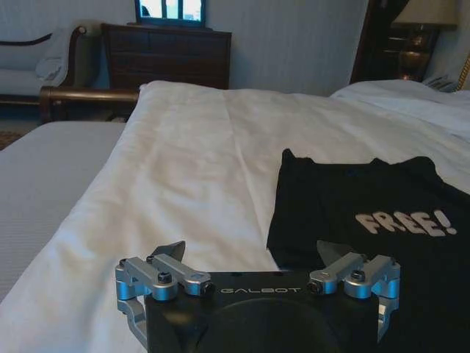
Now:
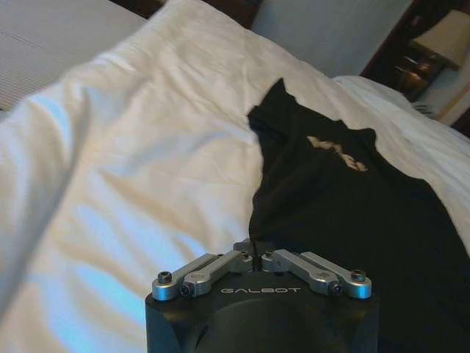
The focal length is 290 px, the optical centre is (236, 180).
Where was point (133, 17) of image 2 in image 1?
[111, 126]
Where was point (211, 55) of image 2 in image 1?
[195, 151]
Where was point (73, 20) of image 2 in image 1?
[49, 164]
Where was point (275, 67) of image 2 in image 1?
[269, 122]
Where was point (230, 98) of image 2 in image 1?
[234, 213]
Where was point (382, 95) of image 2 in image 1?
[395, 94]
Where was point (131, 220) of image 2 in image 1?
out of view
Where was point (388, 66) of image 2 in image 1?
[377, 54]
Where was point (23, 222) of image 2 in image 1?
out of view
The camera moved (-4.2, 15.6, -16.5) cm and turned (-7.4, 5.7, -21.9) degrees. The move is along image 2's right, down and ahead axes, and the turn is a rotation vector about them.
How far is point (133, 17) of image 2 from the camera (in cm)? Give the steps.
In image 1: (111, 126)
Lens distortion: small
Without the rotation = (111, 126) rotated by (7.4, -5.7, 21.9) degrees = (109, 30)
Shift in x = 109 − 133 = -24 px
Pixels from centre = 109 − 236 = -127 px
Depth = (focal length × move right − pixels from centre × move ahead) ÷ shift = (290 × (-4.2) − (-127) × (-16.5)) ÷ (-24) = (-1218 − 2095.5) ÷ (-24) = -3313.5 ÷ (-24) = 138.1 cm
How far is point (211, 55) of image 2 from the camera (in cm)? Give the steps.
In image 1: (195, 151)
Lens distortion: small
Without the rotation = (195, 151) rotated by (7.4, -5.7, 21.9) degrees = (186, 93)
Shift in y = 93 − 55 = 38 px
Pixels from centre = 93 − 180 = -87 px
Depth = (focal length × move down − pixels from centre × move ahead) ÷ shift = (290 × 15.6 − (-87) × (-16.5)) ÷ 38 = (4524 − 1435.5) ÷ 38 = 3088.5 ÷ 38 = 81.3 cm
